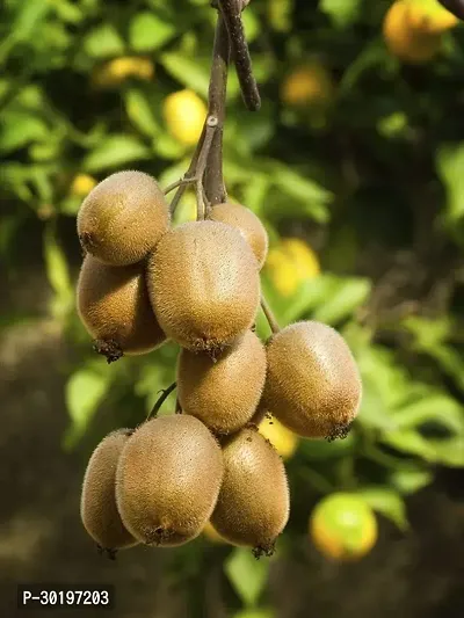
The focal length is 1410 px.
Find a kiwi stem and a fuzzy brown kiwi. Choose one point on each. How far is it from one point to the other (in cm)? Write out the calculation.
Kiwi stem: at (218, 110), depth ~ 68.6 cm
Fuzzy brown kiwi: at (204, 285), depth ~ 66.1 cm
Offset in the image plane ~ 8.6 cm
Depth offset = 68.6 - 66.1 = 2.5 cm
Distance = sqrt(offset in the image plane**2 + depth offset**2) = sqrt(8.6**2 + 2.5**2) = 9.0 cm
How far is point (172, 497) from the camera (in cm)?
67.0
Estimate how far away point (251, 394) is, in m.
0.68
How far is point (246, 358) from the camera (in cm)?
68.7
